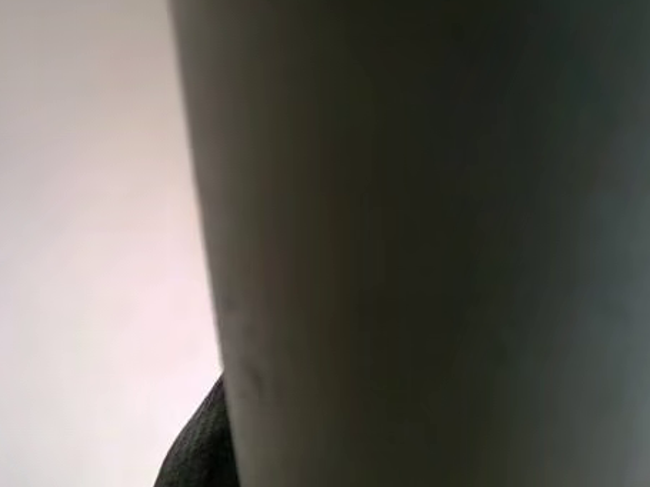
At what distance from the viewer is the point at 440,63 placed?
0.05 meters

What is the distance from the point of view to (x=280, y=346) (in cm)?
6.1

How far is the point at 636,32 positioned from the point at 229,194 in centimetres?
4.2

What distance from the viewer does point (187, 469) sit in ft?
0.23

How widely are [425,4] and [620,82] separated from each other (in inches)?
0.70

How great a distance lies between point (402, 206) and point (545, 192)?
0.49 inches

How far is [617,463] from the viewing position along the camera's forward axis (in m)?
0.06

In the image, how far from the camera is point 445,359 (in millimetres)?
54

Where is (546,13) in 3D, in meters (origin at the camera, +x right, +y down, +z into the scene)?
(0.018, -0.019, 0.047)

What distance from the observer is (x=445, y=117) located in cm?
5.0

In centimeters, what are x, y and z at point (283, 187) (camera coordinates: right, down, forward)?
(-0.4, -0.5, 5.8)

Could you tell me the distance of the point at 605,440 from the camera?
0.06 m

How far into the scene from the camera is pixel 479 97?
0.160ft

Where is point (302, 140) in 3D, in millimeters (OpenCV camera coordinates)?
(-2, -10, 55)

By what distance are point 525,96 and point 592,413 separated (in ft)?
0.10

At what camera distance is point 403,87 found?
0.165 feet
